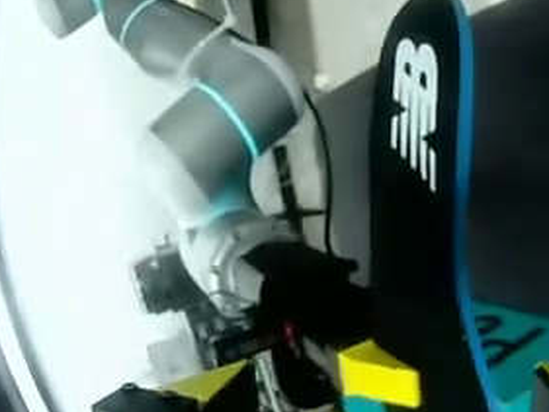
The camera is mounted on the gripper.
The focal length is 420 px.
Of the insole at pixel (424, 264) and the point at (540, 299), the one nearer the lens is the insole at pixel (424, 264).
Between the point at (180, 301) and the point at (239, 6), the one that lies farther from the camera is the point at (239, 6).
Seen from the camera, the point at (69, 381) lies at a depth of 109.9 inches.
